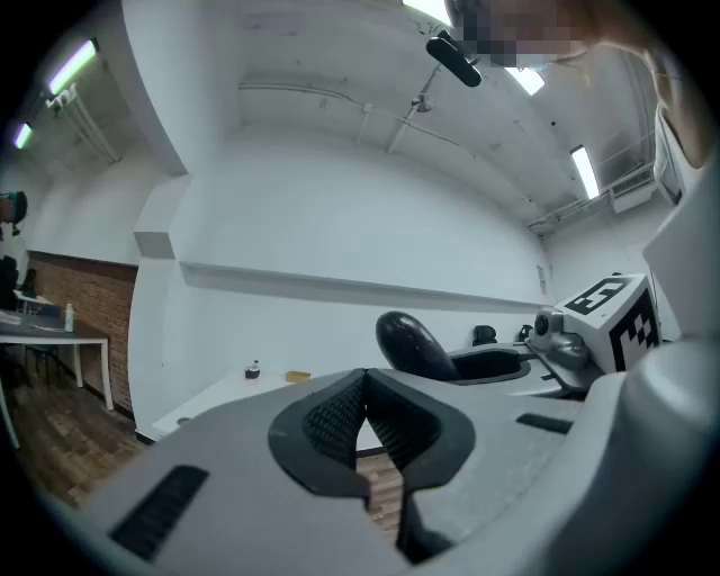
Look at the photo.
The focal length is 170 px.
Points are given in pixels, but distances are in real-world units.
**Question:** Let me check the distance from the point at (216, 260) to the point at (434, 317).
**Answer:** Best guess: 1.92 metres.

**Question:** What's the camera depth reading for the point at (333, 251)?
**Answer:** Close to 1.28 metres.

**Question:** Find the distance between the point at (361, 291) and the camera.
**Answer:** Maybe 1.42 metres.

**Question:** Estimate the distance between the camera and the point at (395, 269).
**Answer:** 1.40 metres from the camera.

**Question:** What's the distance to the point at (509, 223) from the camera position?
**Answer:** It's 2.29 metres away.

